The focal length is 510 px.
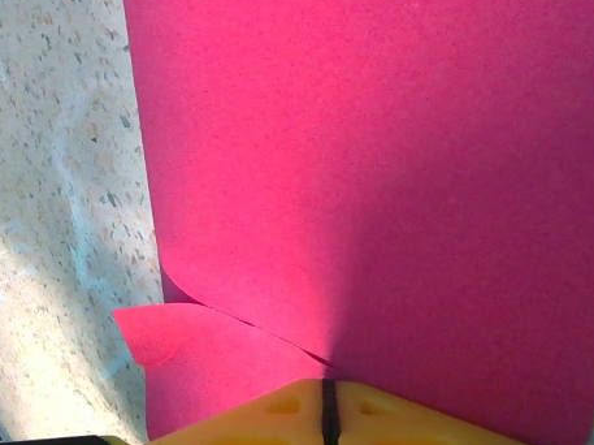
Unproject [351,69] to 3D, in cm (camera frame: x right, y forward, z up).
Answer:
(0.7, 6.8, 2.1)

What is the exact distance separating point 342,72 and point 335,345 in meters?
0.046

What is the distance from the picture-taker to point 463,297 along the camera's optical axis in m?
0.066

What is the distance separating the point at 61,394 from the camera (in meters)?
0.245

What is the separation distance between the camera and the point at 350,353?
0.086 metres

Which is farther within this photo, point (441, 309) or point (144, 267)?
point (144, 267)

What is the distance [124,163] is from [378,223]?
0.257 feet

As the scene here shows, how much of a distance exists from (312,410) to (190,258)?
0.165ft

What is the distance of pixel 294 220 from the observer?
0.085 meters

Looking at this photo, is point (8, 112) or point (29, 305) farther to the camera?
point (29, 305)

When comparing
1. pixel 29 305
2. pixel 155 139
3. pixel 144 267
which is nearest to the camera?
pixel 155 139

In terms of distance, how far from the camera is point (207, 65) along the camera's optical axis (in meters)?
0.090

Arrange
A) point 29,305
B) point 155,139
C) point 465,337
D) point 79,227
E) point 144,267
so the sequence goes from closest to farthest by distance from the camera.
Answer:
point 465,337
point 155,139
point 144,267
point 79,227
point 29,305

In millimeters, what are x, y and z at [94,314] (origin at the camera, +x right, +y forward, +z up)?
(-69, 177, -31)

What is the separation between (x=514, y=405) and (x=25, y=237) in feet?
0.654

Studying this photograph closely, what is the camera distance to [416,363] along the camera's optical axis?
7.6cm

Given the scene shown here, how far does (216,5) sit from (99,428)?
0.193 m

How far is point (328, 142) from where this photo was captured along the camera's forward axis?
75 millimetres

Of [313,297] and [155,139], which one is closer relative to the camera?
[313,297]

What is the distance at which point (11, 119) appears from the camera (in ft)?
0.586

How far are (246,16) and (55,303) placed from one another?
0.550ft

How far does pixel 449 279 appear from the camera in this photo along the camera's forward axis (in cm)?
6.7

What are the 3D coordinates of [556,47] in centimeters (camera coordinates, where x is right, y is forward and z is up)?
(2.6, 5.0, 1.8)
